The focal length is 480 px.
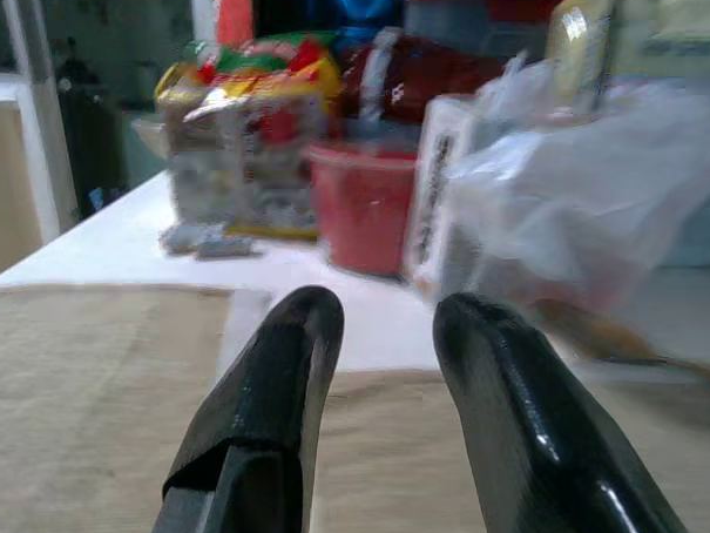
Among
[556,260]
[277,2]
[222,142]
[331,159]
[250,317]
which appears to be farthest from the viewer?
[277,2]

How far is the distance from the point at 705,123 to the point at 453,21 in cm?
28.5

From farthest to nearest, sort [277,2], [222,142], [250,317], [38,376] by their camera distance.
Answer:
1. [277,2]
2. [222,142]
3. [250,317]
4. [38,376]

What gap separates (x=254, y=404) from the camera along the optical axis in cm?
6.4

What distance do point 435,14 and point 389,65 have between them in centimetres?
9.1

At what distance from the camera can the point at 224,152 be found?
0.400m

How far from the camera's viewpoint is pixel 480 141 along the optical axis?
0.835 ft

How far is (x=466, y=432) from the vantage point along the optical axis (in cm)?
9.2

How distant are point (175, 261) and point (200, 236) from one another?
0.032 meters

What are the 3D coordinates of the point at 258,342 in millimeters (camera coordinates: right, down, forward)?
(-16, 13, 78)

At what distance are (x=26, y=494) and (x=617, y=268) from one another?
0.300 meters

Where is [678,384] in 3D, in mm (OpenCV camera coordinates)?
(161, 59, 234)

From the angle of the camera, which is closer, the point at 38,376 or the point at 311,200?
the point at 38,376

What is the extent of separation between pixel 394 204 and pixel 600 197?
12.8 cm

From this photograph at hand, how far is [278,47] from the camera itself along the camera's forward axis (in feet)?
1.555

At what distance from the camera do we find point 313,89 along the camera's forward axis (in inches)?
14.99

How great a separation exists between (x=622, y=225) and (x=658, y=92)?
9.9 cm

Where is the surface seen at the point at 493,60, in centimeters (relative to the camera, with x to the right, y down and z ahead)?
(12.3, -18.3, 41.6)

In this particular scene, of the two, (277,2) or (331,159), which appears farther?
(277,2)

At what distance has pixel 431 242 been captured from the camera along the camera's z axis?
0.299 metres

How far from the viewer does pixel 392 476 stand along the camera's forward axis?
174 mm

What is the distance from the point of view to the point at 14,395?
20.5 cm

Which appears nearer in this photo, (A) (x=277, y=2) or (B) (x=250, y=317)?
(B) (x=250, y=317)
